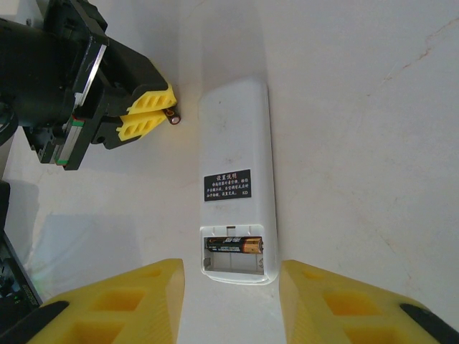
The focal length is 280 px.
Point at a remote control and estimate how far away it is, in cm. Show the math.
Location: (237, 165)
Endpoints: (234, 81), (241, 285)
Size in pixels = sqrt((241 - 234)^2 + (285 - 81)^2) = 204 px
Actual size: about 13.1 cm
Distance = focal length * actual size / size in pixels = 280 * 13.1 / 204 = 18.0 cm
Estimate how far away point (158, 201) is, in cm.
24.4
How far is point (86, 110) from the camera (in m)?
0.169
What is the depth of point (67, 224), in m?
0.338
